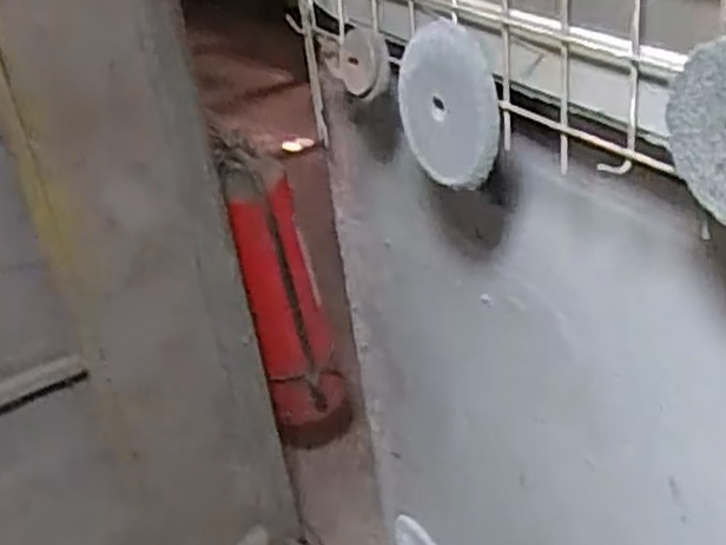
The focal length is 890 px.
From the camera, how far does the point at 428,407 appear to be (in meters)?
0.933

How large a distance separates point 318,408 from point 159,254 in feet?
1.601

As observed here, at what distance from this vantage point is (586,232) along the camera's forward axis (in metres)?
0.625

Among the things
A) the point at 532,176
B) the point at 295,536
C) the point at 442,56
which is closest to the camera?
the point at 442,56

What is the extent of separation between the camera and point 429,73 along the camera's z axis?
2.019 feet

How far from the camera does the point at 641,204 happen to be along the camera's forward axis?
1.844ft

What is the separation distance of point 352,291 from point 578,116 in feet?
1.560

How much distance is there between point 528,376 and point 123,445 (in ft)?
2.897

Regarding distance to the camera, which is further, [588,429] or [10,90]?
[10,90]

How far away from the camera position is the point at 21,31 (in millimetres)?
1194

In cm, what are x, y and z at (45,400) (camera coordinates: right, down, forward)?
(-46.4, 18.7, 137.7)

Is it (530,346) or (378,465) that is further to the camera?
(378,465)

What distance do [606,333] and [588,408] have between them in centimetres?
7.7

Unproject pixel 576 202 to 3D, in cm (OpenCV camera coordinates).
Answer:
(15.3, -5.0, 62.2)

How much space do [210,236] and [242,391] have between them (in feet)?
0.959

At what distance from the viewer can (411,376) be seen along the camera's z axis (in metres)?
0.939

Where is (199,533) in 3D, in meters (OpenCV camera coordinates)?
(-0.272, 0.441, 1.565)

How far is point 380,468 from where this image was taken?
3.496ft

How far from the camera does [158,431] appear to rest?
1478mm

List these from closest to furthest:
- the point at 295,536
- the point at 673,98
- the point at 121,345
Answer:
1. the point at 673,98
2. the point at 121,345
3. the point at 295,536

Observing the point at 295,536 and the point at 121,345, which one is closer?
the point at 121,345

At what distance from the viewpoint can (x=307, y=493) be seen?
2002mm

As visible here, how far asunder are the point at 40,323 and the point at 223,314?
290 millimetres
